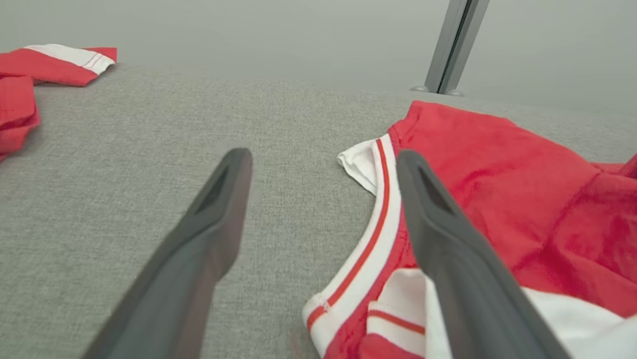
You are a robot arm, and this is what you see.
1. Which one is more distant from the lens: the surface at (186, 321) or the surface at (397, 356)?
the surface at (397, 356)
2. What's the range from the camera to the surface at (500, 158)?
24.2 centimetres
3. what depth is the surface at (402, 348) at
15.6 centimetres
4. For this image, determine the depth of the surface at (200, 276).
7.3 centimetres
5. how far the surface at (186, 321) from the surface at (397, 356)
10.8 centimetres
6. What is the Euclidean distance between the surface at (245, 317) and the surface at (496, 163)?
17.2 centimetres
